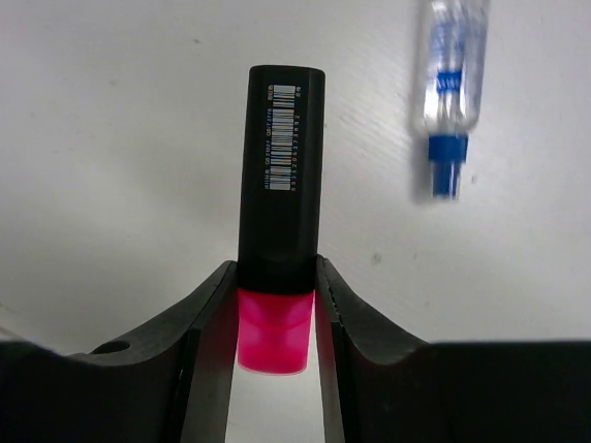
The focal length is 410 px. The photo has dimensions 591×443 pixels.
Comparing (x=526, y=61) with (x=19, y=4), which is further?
(x=526, y=61)

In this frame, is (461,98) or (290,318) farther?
(461,98)

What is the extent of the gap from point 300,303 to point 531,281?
8.49 inches

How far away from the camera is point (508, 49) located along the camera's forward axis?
0.262 m

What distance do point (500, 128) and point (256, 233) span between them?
0.690 feet

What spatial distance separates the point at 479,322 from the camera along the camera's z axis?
0.920 feet

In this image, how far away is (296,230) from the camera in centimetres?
13.2

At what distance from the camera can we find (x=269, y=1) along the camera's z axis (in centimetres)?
24.5

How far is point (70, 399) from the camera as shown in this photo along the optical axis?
0.128 feet

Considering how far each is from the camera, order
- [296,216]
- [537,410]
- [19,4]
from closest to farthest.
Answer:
[537,410] → [296,216] → [19,4]

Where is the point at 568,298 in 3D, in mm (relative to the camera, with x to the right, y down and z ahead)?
(191, 54, 285)

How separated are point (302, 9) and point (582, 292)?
27.0cm

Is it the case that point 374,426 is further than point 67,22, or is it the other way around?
point 67,22

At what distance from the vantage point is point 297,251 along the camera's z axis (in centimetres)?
13.4

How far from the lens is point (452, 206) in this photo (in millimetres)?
270

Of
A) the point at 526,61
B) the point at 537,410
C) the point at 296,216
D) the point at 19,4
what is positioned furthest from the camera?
the point at 526,61

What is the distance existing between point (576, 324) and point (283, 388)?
21.0cm

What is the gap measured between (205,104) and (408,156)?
0.435ft

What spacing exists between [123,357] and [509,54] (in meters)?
0.290

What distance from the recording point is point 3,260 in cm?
24.7

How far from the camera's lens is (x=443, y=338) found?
279 mm

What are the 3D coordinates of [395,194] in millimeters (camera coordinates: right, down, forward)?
(65, -18, 265)

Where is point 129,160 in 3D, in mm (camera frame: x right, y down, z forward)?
(-101, -37, 248)
